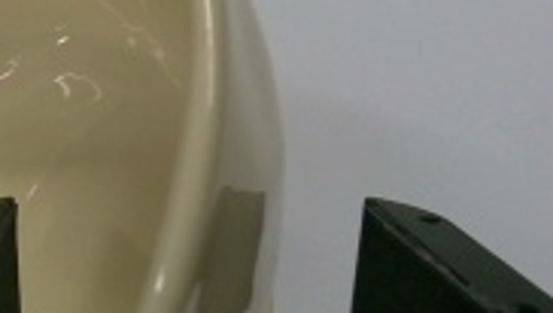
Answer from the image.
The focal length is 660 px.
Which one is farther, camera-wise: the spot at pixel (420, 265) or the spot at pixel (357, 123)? spot at pixel (357, 123)
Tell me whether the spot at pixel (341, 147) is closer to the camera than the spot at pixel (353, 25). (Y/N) Y
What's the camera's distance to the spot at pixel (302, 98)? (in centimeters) 25.7
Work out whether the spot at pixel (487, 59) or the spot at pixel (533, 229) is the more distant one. spot at pixel (487, 59)
